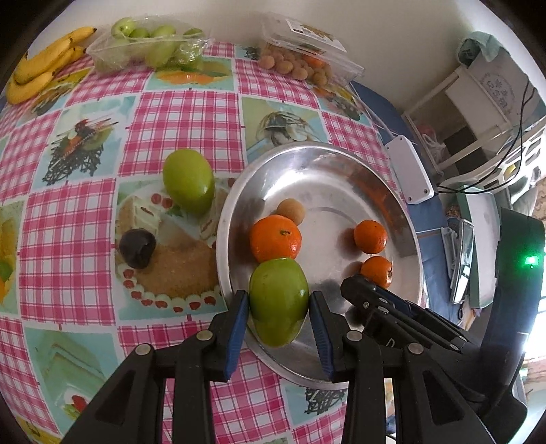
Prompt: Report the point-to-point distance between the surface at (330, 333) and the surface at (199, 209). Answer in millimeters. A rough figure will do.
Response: 122 millimeters.

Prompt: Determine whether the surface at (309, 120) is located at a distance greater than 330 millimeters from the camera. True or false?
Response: False.

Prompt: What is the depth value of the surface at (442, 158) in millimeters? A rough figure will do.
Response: 444 millimeters.

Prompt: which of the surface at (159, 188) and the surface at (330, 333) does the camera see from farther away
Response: The surface at (159, 188).

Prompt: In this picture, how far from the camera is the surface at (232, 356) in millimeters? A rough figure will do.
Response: 73 millimeters.

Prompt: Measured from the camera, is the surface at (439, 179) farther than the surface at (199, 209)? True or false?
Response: True.

